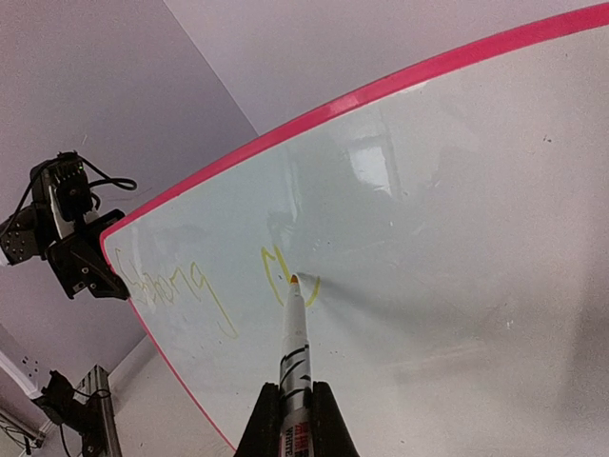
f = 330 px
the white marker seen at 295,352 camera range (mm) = 103
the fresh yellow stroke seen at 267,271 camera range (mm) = 157
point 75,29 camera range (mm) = 579
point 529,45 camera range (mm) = 65
